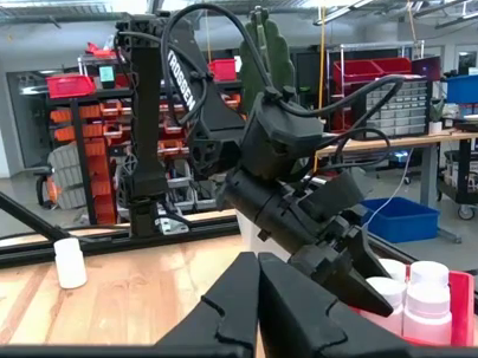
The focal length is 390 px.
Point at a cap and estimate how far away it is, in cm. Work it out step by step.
Position in the image: (387, 286)
Endpoints: (378, 276), (402, 299)
Span in pixels = √((402 − 378)² + (299 − 276)²) = 33 px
Real span ≈ 3.2 cm
Distance from the camera = focal length × real span / span in pixels = 390 × 3.2 / 33 = 37.8 cm
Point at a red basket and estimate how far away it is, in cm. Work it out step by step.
Position in the image: (69, 85)
Endpoints: (49, 87), (94, 84)
Span in pixels = √((94 − 49)² + (87 − 84)²) = 45 px
Real span ≈ 29.0 cm
Distance from the camera = focal length × real span / span in pixels = 390 × 29.0 / 45 = 251.3 cm
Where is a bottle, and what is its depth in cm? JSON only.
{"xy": [426, 319], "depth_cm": 34.2}
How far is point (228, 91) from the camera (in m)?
2.314
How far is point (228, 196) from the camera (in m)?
0.414
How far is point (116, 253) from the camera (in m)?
0.716
